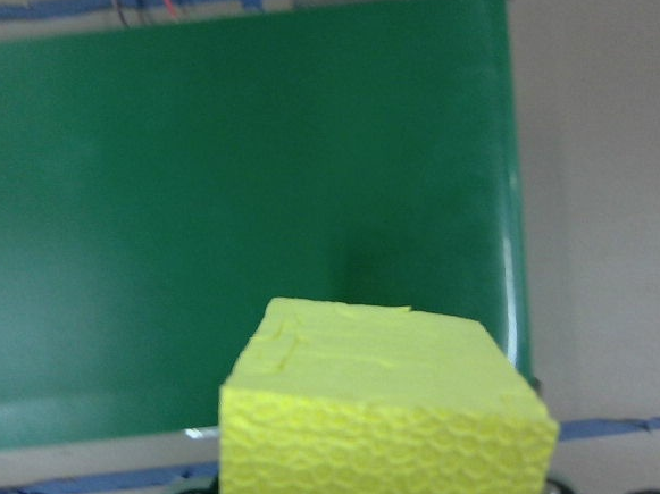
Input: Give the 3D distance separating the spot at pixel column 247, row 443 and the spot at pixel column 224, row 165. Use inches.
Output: 4.6 inches
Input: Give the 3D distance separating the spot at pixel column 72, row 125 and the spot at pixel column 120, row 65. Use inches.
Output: 1.1 inches
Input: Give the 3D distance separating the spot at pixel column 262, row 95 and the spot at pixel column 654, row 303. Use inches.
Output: 8.7 inches
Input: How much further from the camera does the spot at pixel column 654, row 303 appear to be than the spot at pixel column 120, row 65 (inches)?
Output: 3.2 inches
